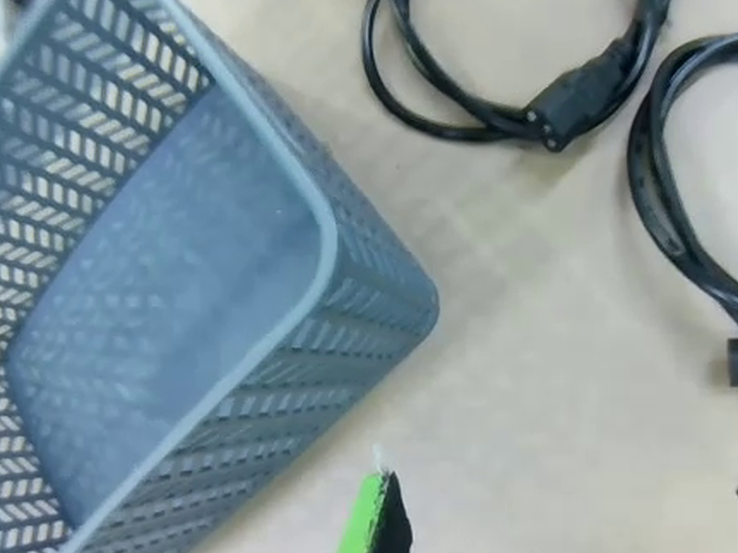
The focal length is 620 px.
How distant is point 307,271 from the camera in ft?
1.021

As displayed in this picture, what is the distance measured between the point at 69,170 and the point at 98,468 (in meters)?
0.183

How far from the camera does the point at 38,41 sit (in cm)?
26.6

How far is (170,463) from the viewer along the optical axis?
194mm

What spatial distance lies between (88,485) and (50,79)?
9.65 inches

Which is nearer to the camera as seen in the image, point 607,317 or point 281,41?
point 607,317

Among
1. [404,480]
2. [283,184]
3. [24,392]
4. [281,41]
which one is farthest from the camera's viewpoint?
[24,392]

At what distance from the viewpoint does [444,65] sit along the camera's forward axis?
0.302m

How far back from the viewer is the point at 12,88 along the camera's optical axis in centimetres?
27.5

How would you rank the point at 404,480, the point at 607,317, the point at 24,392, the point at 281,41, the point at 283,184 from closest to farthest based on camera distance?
the point at 607,317
the point at 404,480
the point at 283,184
the point at 281,41
the point at 24,392

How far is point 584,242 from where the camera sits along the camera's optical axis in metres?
0.260

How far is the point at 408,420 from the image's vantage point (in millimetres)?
280

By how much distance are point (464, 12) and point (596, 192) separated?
121 mm

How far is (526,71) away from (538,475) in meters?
0.189

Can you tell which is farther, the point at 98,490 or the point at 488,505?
the point at 98,490

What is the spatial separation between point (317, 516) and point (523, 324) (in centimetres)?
13.7

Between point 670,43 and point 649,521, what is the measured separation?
21.8cm

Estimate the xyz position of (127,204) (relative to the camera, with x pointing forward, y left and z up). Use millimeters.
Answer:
(371, 153, 45)

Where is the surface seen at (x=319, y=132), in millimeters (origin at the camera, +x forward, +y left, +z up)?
(326, 27, 77)

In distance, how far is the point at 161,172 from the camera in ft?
1.189

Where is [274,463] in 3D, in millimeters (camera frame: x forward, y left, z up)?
(277, 44, -86)

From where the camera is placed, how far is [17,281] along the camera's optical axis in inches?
14.72

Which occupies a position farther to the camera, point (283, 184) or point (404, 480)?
point (283, 184)
